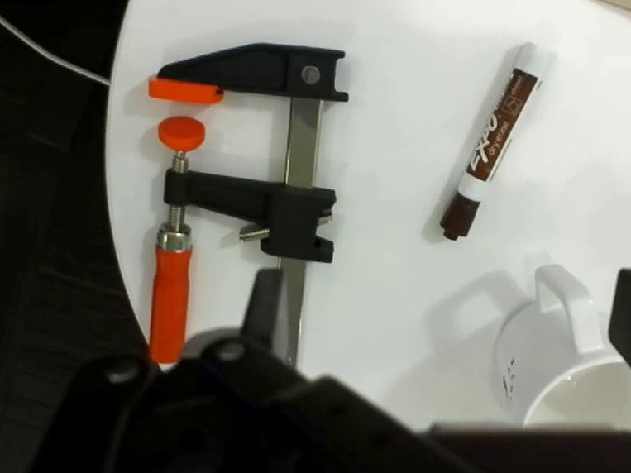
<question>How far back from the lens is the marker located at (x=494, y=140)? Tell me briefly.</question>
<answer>About 33.4 centimetres.</answer>
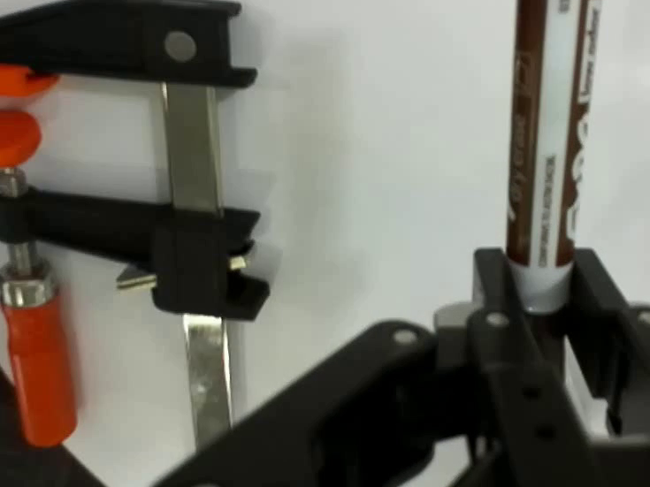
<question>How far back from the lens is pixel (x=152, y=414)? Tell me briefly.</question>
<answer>About 32.0 centimetres.</answer>
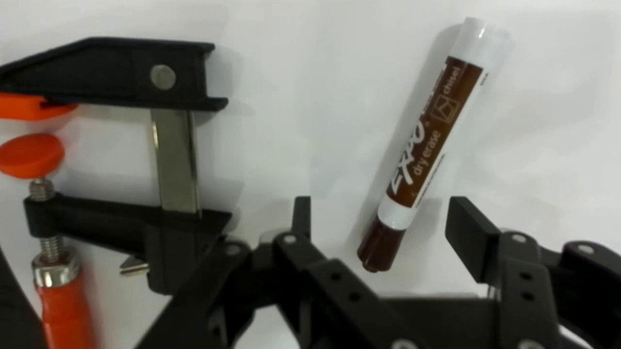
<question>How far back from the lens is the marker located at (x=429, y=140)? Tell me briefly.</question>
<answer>About 14.2 centimetres.</answer>
